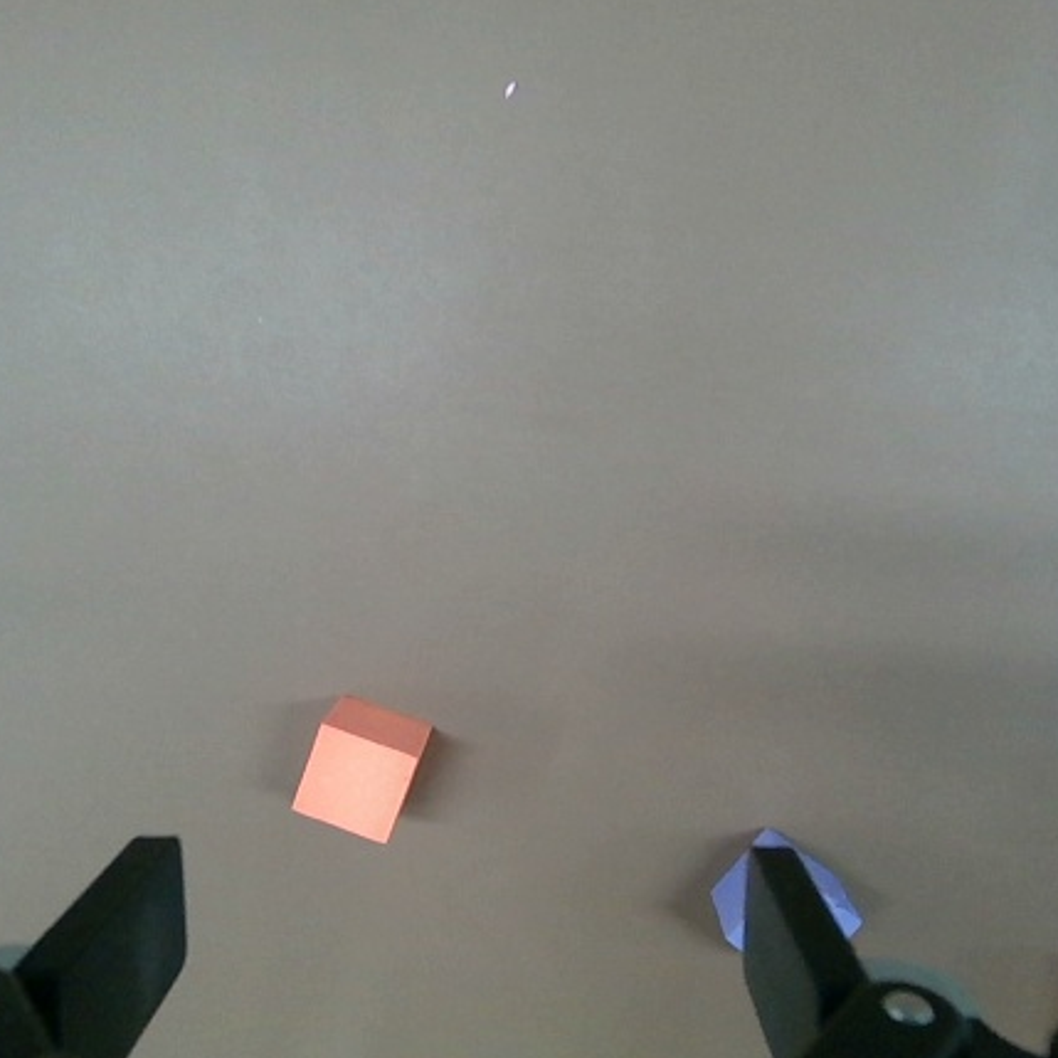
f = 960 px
Prompt: How far into the scene is the orange cube, counting from the camera?
Options: 16 in | 23 in
Response: 23 in

Prompt: The orange cube less wide than 1 in?
Options: Yes | No
Response: No

